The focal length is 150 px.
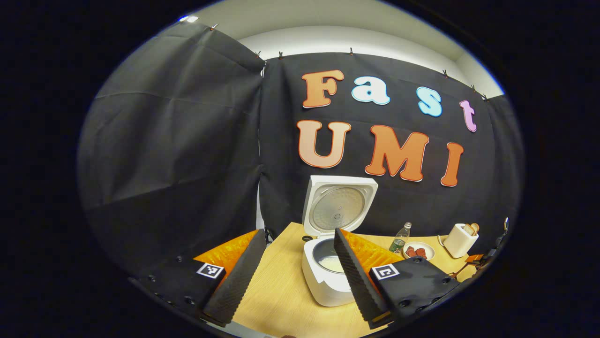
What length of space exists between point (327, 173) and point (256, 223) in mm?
714

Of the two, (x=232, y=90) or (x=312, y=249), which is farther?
(x=232, y=90)

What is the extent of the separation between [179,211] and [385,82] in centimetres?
134.1

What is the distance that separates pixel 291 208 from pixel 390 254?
100.9 centimetres

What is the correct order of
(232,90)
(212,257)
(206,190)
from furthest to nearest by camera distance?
1. (232,90)
2. (206,190)
3. (212,257)

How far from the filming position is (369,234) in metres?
0.807

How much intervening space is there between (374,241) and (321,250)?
15.56 inches

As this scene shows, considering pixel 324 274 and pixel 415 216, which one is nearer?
pixel 324 274

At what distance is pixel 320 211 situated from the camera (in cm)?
44.4

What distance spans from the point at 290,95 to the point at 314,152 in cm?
48.0

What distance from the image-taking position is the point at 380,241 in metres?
0.655

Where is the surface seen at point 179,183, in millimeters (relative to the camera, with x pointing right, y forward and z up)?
(-512, 491, -61)

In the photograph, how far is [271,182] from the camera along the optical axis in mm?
1038

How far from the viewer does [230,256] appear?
0.282 ft

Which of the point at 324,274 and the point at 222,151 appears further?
the point at 222,151

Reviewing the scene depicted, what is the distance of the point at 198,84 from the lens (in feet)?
1.542

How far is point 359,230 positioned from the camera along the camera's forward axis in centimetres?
83.1

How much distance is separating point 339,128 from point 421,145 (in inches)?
20.04

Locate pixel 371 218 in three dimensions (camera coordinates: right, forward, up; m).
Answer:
(0.437, 0.798, -0.327)

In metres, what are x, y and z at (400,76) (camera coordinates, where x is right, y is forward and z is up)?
(0.643, 0.596, 0.683)

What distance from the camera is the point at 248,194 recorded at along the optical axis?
3.065 ft

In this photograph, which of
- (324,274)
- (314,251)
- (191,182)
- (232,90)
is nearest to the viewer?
(324,274)

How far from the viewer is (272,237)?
1.127m
